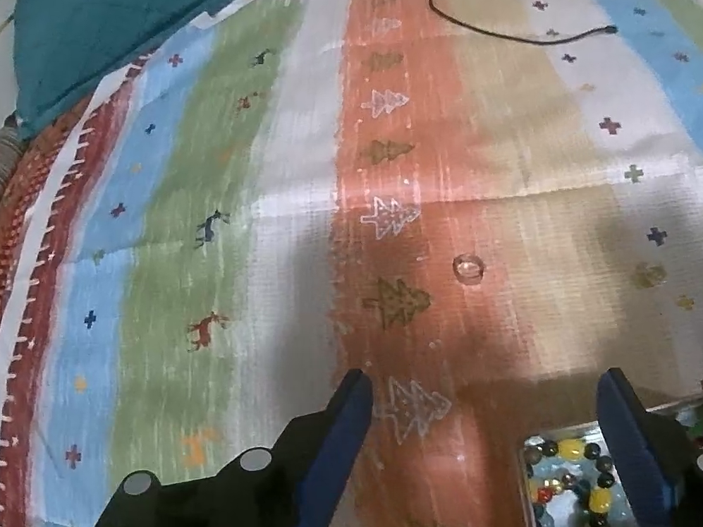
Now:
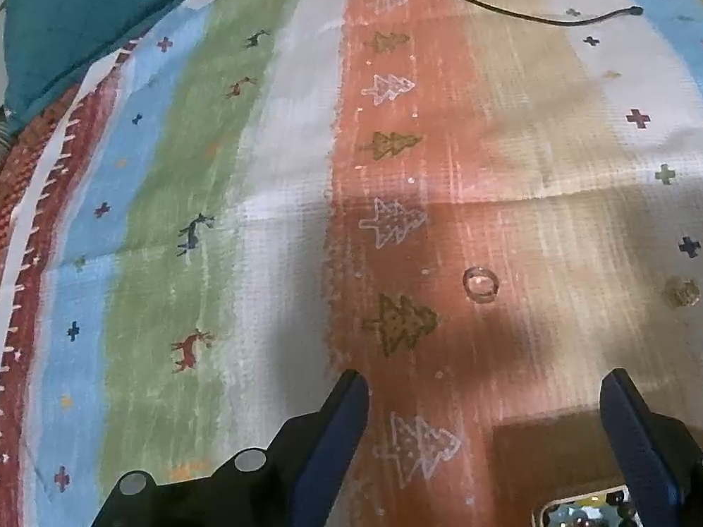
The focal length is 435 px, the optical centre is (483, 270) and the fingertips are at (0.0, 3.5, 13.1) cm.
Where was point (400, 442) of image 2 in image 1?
[397, 403]
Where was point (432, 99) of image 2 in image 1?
[424, 111]
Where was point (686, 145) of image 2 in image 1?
[654, 148]
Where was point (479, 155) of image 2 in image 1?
[467, 160]
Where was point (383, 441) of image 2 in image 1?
[381, 402]
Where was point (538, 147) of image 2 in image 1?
[519, 152]
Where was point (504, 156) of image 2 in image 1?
[489, 161]
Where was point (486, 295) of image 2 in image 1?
[472, 279]
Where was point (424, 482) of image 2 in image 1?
[418, 439]
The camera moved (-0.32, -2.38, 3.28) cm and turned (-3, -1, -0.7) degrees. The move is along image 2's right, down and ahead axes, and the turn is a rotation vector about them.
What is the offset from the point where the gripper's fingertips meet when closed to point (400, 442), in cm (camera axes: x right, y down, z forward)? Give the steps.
Same point in image 1: (397, 403)
Lens distortion: too large to triangulate
Depth by eye ≈ 20.0 cm
Right of the camera ≈ -4.1 cm
Down from the camera ≈ 8.5 cm
From the fingertips = (right, down, depth) - fingertips = (-4.1, 8.5, 20.0) - (0.0, 3.5, 13.1) = (-4.1, 5.0, 6.9) cm
If I closed now, would that point be between the fingertips? no
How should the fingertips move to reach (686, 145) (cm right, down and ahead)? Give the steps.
Same point in image 1: (654, 148)
Lens distortion: too large to triangulate
Depth by eye ≈ 30.0 cm
Right of the camera ≈ 15.7 cm
Down from the camera ≈ -9.6 cm
From the fingertips = (right, down, depth) - fingertips = (15.7, -9.6, 30.0) - (0.0, 3.5, 13.1) = (15.7, -13.1, 16.9) cm
If I closed now, would that point be between the fingertips? no
